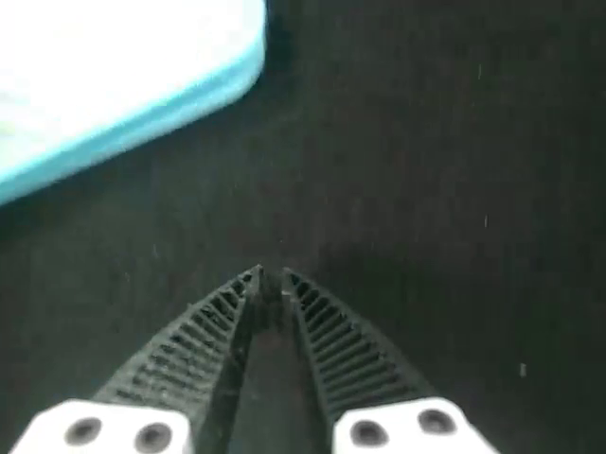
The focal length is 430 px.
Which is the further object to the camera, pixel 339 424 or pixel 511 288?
pixel 511 288

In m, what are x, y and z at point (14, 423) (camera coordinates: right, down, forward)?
(-0.106, 0.071, 0.152)

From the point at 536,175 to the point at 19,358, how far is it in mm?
197

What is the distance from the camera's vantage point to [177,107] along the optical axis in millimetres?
161

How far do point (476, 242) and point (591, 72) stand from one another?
7.6cm

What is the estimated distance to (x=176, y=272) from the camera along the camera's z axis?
0.512ft

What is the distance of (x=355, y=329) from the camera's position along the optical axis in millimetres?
104

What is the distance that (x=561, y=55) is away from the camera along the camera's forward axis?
6.14 inches

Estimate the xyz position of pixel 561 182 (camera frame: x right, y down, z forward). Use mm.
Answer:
(88, -16, 150)

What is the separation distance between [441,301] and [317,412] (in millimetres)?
75

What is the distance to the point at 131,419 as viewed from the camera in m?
0.08

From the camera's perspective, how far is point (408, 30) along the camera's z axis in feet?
0.53

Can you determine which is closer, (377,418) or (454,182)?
(377,418)

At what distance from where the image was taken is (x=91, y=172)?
6.40 inches

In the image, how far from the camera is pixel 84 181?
162 mm

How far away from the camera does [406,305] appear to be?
0.15m

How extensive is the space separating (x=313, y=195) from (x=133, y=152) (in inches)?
2.78

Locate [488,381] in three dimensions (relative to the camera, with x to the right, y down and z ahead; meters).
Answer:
(0.060, 0.052, 0.144)

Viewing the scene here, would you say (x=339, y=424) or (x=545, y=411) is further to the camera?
(x=545, y=411)
